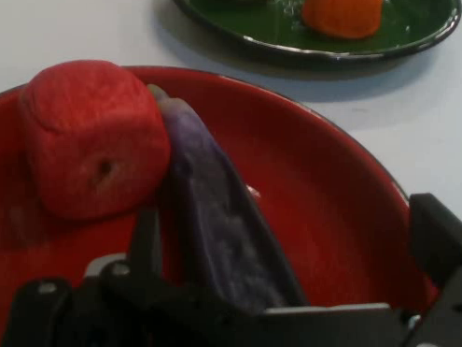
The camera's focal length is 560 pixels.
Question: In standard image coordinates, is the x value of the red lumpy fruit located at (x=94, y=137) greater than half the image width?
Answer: No.

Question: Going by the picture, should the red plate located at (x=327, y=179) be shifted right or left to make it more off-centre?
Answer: Right.

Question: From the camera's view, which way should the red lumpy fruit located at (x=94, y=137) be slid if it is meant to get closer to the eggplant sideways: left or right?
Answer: Right.

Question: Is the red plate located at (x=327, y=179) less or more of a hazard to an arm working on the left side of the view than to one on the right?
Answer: Less.

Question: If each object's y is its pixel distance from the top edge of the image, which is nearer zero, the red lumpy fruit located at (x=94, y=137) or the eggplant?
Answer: The red lumpy fruit.

